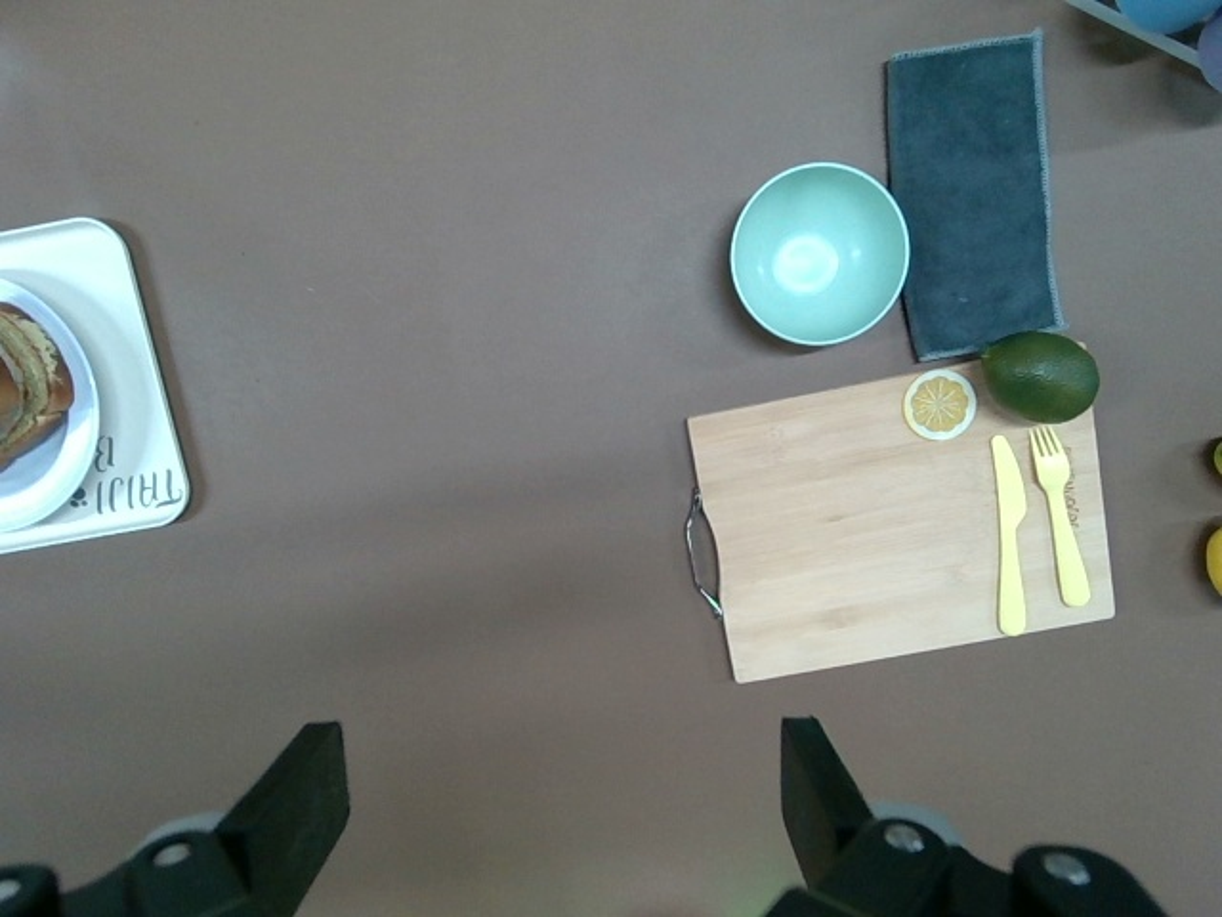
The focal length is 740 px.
the lemon slice at (x=940, y=400) how wide
(Unit: millimetres)
Answer:
~57 millimeters
So how far away from us is the bread at (x=35, y=381) in this picture in millimetres?
Answer:
~578 millimeters
